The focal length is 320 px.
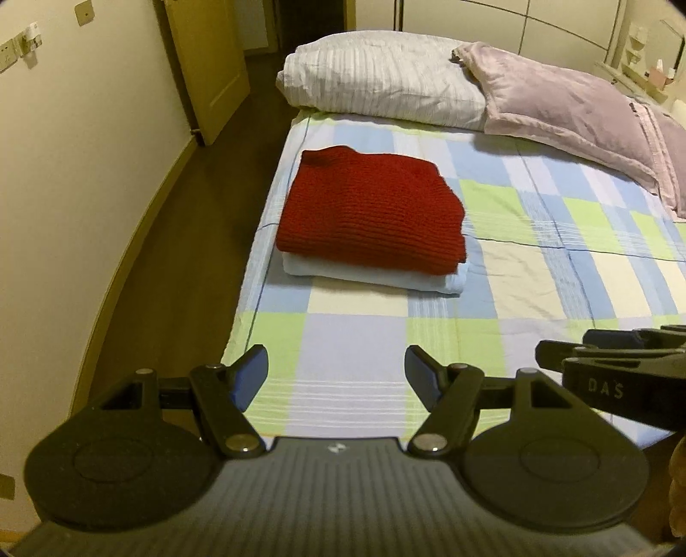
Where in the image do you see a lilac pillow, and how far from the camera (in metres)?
[566, 107], 0.636 metres

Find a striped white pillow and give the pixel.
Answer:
(386, 73)

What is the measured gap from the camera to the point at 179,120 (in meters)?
1.50

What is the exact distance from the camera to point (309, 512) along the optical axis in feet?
0.14

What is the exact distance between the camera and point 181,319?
1.13 meters

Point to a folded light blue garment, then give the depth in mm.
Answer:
(386, 279), 447 mm

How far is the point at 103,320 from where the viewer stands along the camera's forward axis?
1.05 metres

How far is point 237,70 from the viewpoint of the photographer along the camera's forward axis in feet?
6.33

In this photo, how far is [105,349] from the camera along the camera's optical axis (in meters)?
1.04

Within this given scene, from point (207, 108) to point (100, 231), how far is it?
107.9cm

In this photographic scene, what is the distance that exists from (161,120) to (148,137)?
0.15m

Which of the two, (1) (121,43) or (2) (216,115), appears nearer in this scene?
(1) (121,43)

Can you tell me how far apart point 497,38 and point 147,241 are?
2511 mm

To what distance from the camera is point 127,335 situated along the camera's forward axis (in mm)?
1081

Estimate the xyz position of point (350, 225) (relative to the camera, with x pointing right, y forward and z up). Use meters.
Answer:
(0.022, 0.426, 0.068)

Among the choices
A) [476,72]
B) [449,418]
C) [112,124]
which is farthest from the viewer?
[112,124]

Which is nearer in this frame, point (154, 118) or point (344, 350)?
point (344, 350)

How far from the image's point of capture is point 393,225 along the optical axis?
1.401 ft

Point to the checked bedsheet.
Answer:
(536,279)

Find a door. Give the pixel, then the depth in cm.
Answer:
[206,64], 151.7 cm

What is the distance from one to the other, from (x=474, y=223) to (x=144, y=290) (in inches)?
49.66

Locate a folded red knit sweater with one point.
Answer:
[373, 214]

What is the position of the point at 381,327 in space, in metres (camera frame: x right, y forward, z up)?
(0.062, 0.416, -0.067)
